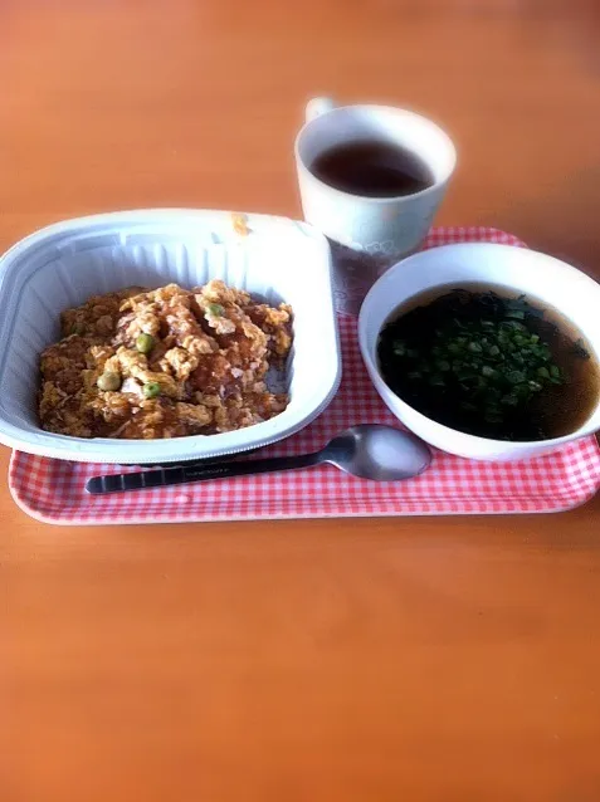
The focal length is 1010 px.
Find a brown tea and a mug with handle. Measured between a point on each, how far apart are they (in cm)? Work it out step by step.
Brown tea: pixel (372, 169), depth ≈ 58.8 cm
Mug with handle: pixel (370, 216), depth ≈ 54.3 cm
Gap across the image ≈ 3.6 cm
Depth gap = 58.8 - 54.3 = 4.5 cm
Total distance = √(gap across the image² + depth gap²) = √(3.6² + 4.5²) = 5.8 cm
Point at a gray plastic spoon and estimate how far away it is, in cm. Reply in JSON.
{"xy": [340, 451], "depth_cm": 54.0}
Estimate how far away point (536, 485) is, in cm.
54.0
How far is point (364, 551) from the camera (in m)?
0.520
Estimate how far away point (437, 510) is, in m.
0.526
